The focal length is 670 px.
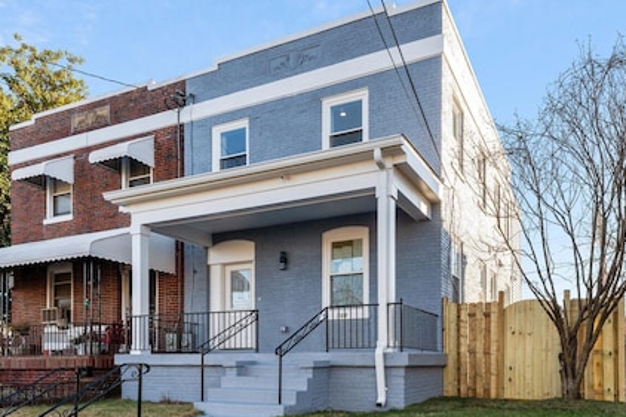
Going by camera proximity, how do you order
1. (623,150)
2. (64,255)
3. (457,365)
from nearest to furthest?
(623,150) < (457,365) < (64,255)

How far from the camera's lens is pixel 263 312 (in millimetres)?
13549

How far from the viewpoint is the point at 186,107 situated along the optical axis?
1526 cm

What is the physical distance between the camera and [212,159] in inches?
580

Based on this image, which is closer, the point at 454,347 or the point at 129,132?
the point at 454,347

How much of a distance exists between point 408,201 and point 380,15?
13.6 ft

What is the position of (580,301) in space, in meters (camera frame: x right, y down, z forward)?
(4.13, 1.44, 10.19)

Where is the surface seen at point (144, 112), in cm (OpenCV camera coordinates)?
(-401, -230, 1605)

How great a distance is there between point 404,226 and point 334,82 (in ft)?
10.6

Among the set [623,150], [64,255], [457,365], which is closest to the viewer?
[623,150]

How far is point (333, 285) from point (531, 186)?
171 inches

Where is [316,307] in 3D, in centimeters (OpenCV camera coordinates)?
(8, 192, 1288)

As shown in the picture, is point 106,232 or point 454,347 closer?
point 454,347

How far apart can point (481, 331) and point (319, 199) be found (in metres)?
3.64

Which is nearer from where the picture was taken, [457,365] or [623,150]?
[623,150]

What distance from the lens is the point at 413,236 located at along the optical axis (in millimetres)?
12275

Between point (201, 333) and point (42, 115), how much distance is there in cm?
815

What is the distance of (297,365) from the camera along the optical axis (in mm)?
10176

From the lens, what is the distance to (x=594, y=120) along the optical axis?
31.8 feet

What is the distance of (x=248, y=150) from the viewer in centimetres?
1423

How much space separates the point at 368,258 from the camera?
1250 cm

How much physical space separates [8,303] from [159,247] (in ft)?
26.3

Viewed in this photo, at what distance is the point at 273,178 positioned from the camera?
444 inches
